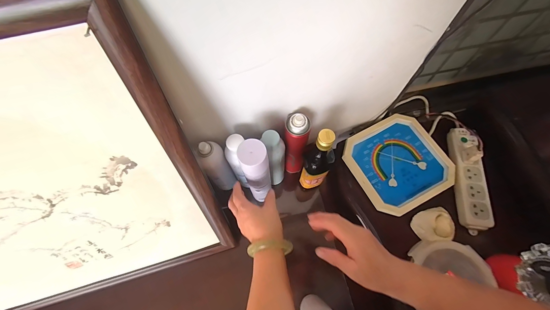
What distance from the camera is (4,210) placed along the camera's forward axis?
0.383 meters

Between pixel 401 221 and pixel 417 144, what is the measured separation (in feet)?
0.646

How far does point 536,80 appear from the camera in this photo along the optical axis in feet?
3.494

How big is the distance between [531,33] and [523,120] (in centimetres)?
85.4

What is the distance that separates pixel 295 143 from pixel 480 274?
430mm

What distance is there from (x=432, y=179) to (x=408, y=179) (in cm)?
5.8

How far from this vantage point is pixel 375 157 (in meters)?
0.596

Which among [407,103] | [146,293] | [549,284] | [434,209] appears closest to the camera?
[549,284]

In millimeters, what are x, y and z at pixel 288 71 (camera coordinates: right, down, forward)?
(24, -148, 436)

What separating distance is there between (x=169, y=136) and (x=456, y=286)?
1.436ft

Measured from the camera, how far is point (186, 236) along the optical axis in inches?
22.39

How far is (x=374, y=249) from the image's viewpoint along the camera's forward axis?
34.0cm

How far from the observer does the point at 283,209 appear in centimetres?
224.5

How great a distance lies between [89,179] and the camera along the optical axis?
0.377 metres

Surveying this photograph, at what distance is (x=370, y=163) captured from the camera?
59.3cm

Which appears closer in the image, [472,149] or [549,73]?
[472,149]

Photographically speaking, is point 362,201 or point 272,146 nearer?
point 272,146

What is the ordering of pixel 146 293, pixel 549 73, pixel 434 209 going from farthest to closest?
1. pixel 549 73
2. pixel 146 293
3. pixel 434 209

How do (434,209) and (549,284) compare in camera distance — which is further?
(434,209)

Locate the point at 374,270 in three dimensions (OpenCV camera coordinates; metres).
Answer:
(0.135, 0.157, 0.333)

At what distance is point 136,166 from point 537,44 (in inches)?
41.72

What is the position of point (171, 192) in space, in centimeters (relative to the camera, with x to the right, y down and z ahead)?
(-18.5, 6.8, 44.1)

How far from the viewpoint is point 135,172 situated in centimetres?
38.8
